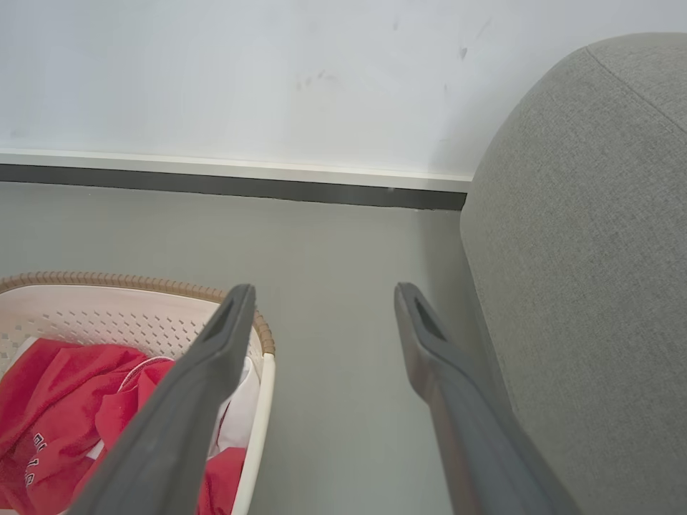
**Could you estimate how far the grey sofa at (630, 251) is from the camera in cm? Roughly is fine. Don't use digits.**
twenty-two centimetres

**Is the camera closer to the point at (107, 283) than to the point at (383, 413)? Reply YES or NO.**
YES

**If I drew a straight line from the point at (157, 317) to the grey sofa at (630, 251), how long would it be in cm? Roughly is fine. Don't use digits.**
forty-one centimetres

